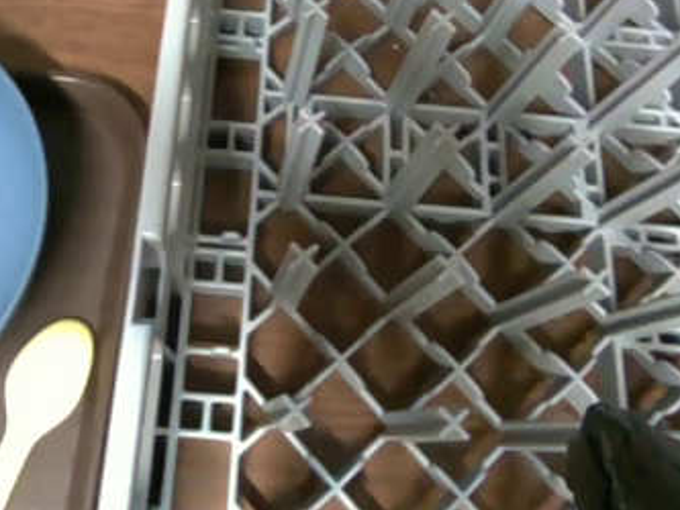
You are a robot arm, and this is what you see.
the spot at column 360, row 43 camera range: 351mm
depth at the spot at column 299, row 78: 313mm
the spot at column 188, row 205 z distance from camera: 273mm
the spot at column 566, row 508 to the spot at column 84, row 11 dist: 346mm
